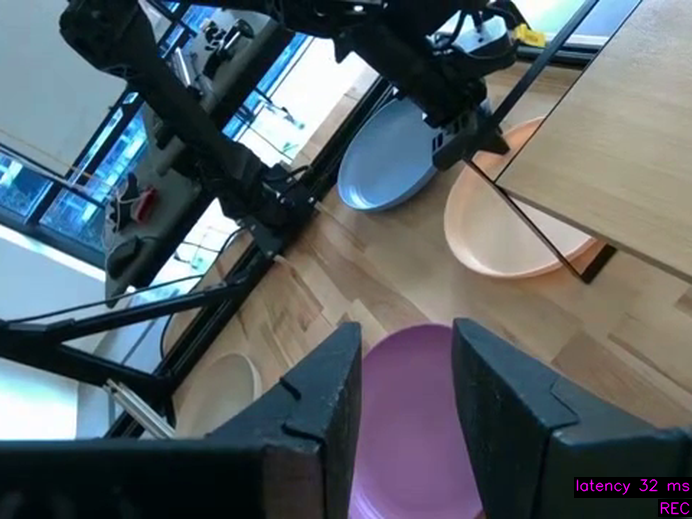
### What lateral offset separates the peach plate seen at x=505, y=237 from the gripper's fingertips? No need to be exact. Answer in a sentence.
The side offset from the fingertips to the peach plate seen at x=505, y=237 works out to 14 cm to the right.

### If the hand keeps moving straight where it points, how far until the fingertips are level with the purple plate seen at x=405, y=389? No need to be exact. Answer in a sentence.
For the fingertips to be even with the purple plate seen at x=405, y=389, the arm must advance 30 cm.

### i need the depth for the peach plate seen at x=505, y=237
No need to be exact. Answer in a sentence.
The distance between the camera and the peach plate seen at x=505, y=237 comes out to 48 cm.

